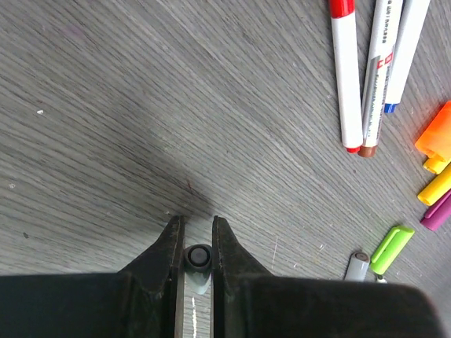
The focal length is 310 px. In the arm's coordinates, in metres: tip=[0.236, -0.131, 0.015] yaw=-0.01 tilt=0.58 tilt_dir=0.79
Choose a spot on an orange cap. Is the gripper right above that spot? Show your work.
Orange cap: pixel (434, 143)
Going straight down, the gripper lands at: (191, 220)
Gap right in the picture ≈ 0.152 m
Gap up in the picture ≈ 0.027 m
Picture right, in the arm's axes = (cos(yaw), sin(yaw)) = (cos(-0.01), sin(-0.01)) = (1.000, -0.010)
Picture up, in the arm's axes = (-sin(yaw), cos(yaw)) = (0.010, 1.000)
Move = gap right * picture right + gap up * picture up = 0.152 * (1.000, -0.010) + 0.027 * (0.010, 1.000) = (0.152, 0.025) m
Goal = tip + move = (0.236, -0.131) + (0.152, 0.025) = (0.388, -0.106) m
Length of the move = sqrt(0.152^2 + 0.025^2) = 0.154 m
Lined up (within 0.02 m)? 0.154 >= 0.02, so no
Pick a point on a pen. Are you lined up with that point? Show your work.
Pen: pixel (342, 39)
Going straight down, the gripper lands at: (191, 220)
Gap right in the picture ≈ 0.064 m
Gap up in the picture ≈ 0.082 m
Picture right, in the arm's axes = (cos(yaw), sin(yaw)) = (cos(-0.01), sin(-0.01)) = (1.000, -0.010)
Picture up, in the arm's axes = (-sin(yaw), cos(yaw)) = (0.010, 1.000)
Move = gap right * picture right + gap up * picture up = 0.064 * (1.000, -0.010) + 0.082 * (0.010, 1.000) = (0.065, 0.081) m
Goal = tip + move = (0.236, -0.131) + (0.065, 0.081) = (0.301, -0.050) m
Length of the move = sqrt(0.065^2 + 0.081^2) = 0.104 m
Lined up (within 0.02 m)? 0.104 >= 0.02, so no
